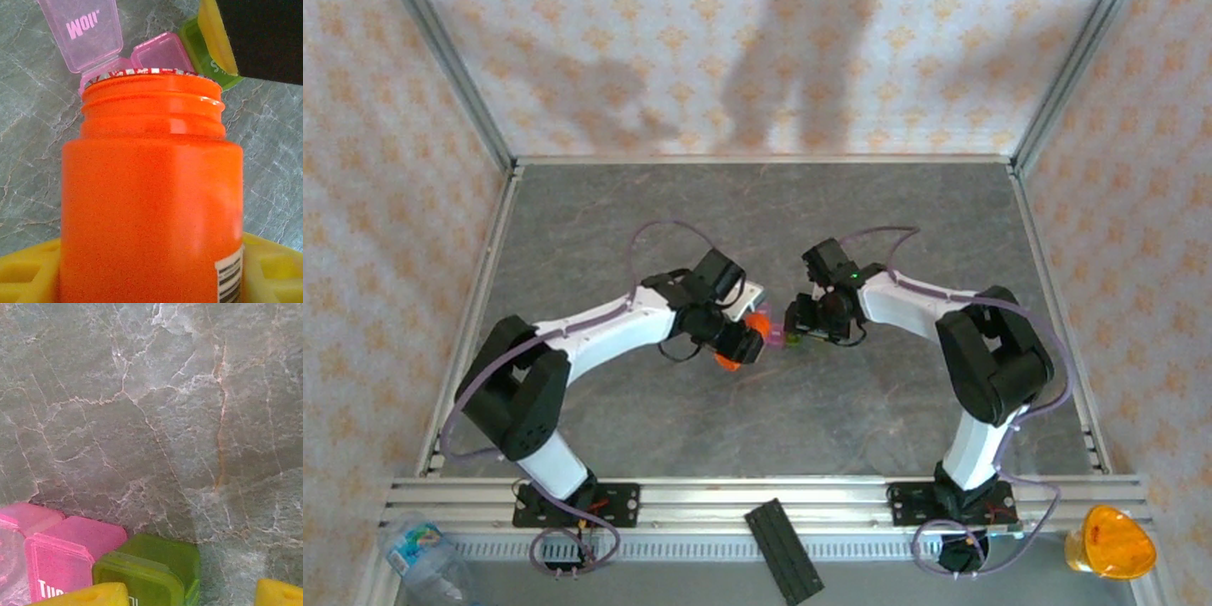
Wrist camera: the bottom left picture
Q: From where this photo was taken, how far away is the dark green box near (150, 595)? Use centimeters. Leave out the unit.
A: 8.8
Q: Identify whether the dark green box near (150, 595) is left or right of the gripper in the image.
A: left
